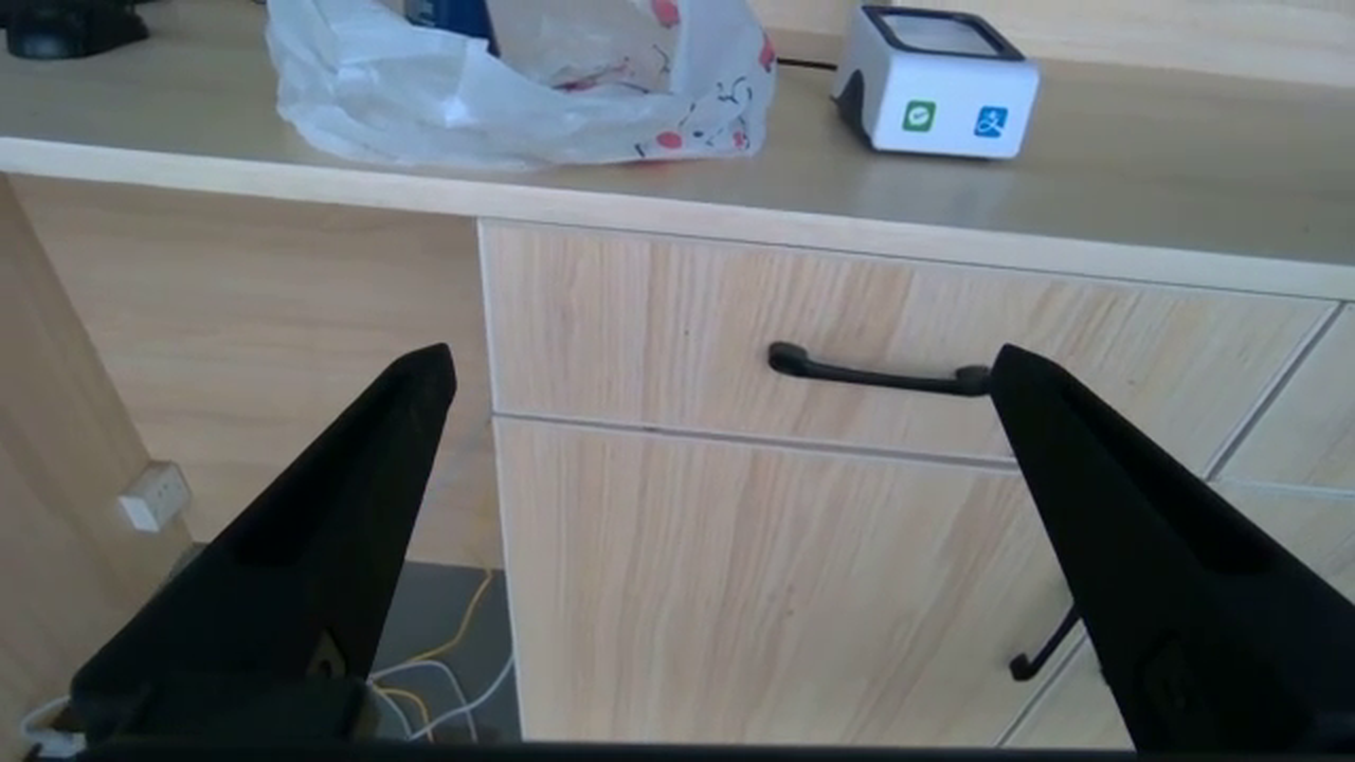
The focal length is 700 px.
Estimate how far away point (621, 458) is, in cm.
45.4
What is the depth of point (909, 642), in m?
0.56
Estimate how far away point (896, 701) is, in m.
0.61
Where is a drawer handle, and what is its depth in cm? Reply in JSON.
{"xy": [788, 358], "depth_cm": 38.7}
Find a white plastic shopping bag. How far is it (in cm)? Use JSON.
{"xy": [684, 104], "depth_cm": 34.6}
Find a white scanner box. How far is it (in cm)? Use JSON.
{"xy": [938, 83], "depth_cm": 40.4}
